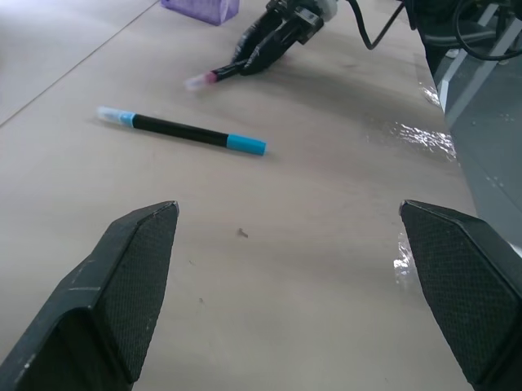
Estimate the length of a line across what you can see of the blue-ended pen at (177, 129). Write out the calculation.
Physical size ≈ 14.5 cm
Edges: (97, 112), (265, 148)
Size in the image = √((265 − 97)² + (148 − 112)²) = 172 px
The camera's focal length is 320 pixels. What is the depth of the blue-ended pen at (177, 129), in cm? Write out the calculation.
Distance = focal length × physical size / size in the image = 320 × 14.5 / 172 = 27.0 cm
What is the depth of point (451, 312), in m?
0.075
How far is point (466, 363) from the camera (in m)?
0.070
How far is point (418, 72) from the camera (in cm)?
41.5
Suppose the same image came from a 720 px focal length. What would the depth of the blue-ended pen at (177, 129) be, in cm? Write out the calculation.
Distance = focal length × physical size / size in the image = 720 × 14.5 / 172 = 60.7 cm
